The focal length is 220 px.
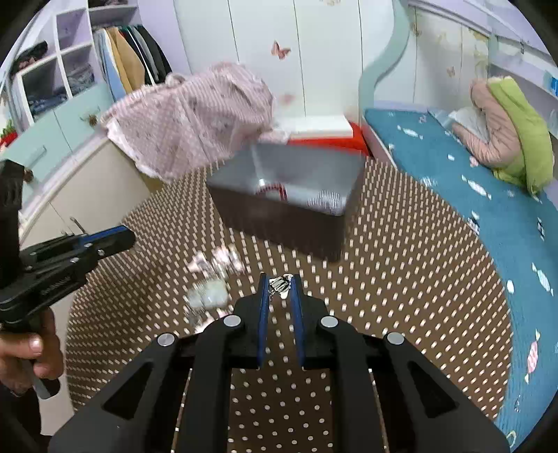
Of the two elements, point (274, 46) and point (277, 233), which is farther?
point (274, 46)

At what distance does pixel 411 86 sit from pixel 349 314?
157.5 cm

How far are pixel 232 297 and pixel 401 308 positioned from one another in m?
0.154

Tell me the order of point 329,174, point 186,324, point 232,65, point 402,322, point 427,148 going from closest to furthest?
point 402,322 < point 186,324 < point 329,174 < point 427,148 < point 232,65

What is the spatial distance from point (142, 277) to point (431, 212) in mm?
365

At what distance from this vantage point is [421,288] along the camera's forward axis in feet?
0.532

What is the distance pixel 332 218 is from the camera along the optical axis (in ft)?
0.514

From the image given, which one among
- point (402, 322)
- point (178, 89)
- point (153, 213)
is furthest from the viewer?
point (178, 89)

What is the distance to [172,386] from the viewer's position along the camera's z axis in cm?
4.9

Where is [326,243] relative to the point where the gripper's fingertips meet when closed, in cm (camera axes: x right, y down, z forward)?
(4.0, -2.3, 5.1)

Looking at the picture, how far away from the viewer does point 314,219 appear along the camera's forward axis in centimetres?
16.6

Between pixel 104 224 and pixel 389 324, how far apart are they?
3.422ft

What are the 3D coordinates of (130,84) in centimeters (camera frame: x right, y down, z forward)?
(-77.5, -74.8, 73.8)

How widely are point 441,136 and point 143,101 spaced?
155.2 cm

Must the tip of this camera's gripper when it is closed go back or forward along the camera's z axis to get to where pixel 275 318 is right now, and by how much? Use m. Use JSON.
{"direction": "forward", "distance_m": 0.042}

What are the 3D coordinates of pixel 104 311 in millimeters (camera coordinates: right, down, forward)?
(-217, 105, 187)

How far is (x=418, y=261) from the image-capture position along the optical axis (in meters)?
0.181

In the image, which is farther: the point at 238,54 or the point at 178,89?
the point at 238,54

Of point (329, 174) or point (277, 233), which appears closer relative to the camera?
point (277, 233)

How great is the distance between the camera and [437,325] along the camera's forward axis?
13.4cm

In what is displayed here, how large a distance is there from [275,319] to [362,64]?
1.483 m

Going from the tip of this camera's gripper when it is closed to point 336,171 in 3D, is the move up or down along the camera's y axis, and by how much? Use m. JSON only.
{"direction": "up", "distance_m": 0.099}

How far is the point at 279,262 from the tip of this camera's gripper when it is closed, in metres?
0.080

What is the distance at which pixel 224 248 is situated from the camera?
0.226 metres

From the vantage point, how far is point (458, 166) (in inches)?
27.93

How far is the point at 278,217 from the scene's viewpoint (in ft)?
0.613

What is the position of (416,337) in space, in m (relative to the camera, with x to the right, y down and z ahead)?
(0.114, 0.091, 0.134)
